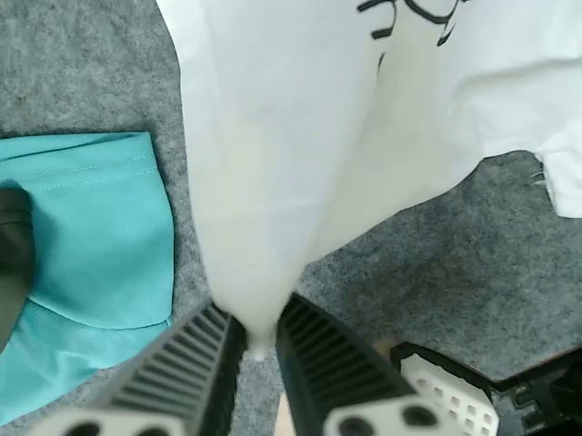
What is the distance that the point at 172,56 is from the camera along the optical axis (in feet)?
0.61

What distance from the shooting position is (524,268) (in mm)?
215

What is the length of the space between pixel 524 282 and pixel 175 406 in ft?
0.66

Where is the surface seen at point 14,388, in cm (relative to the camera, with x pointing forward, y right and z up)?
(22.6, -15.2, -9.3)

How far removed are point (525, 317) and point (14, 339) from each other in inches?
10.48

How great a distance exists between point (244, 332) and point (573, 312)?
198mm

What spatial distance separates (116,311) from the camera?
200mm

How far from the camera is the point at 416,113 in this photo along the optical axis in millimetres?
178

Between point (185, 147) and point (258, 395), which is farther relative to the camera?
point (258, 395)

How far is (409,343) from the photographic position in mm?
227

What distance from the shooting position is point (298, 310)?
0.12 metres

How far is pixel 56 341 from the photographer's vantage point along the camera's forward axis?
20.2 centimetres

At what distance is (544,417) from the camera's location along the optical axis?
0.789 feet

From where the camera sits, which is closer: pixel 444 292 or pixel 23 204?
pixel 23 204

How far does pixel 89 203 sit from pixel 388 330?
168mm

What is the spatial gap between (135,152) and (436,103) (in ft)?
0.45

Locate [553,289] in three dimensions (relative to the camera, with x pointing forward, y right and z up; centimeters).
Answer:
(21.8, 13.9, -3.7)

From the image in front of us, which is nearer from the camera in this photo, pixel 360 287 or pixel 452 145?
pixel 452 145

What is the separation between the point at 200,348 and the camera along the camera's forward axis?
9.4cm

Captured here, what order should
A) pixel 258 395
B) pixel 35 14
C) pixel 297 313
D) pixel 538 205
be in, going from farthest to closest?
1. pixel 258 395
2. pixel 538 205
3. pixel 35 14
4. pixel 297 313

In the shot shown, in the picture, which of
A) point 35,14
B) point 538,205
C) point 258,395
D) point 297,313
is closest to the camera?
point 297,313

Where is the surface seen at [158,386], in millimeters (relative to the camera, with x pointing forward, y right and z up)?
(83, -26, -34)

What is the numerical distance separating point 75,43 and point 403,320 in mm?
211
